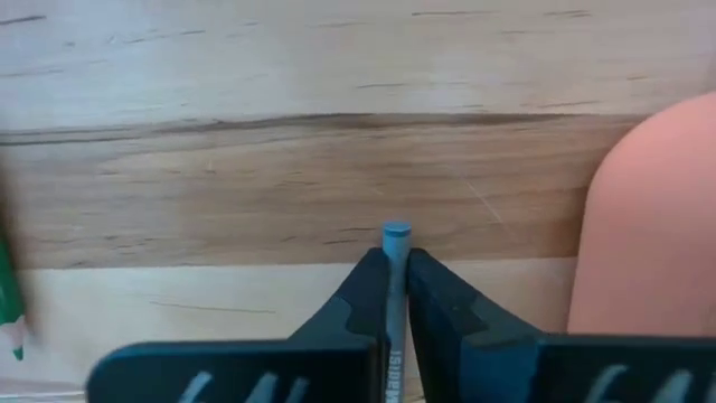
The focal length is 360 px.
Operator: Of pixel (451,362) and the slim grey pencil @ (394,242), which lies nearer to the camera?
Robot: pixel (451,362)
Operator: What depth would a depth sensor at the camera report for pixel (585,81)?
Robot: 3.9 in
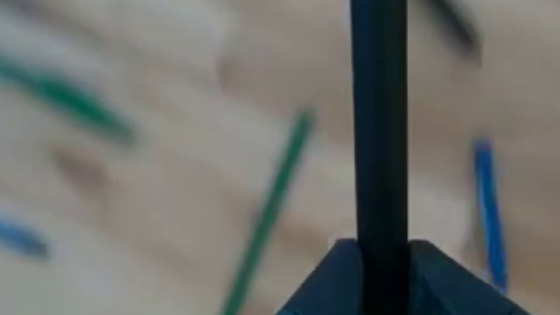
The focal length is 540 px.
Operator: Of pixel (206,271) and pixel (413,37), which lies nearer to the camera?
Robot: pixel (413,37)
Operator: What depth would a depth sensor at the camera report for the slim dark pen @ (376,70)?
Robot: 3.5 in
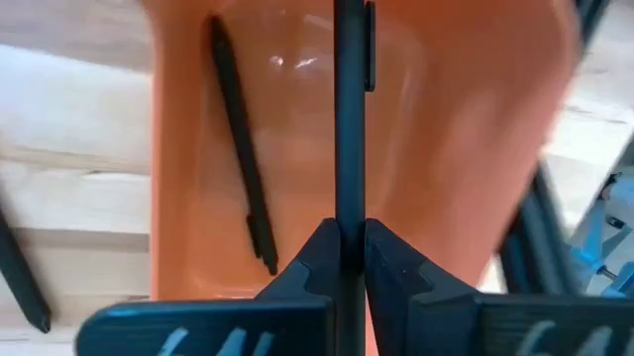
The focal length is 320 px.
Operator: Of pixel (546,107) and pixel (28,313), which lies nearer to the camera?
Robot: pixel (546,107)
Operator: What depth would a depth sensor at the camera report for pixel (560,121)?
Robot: 9.2 in
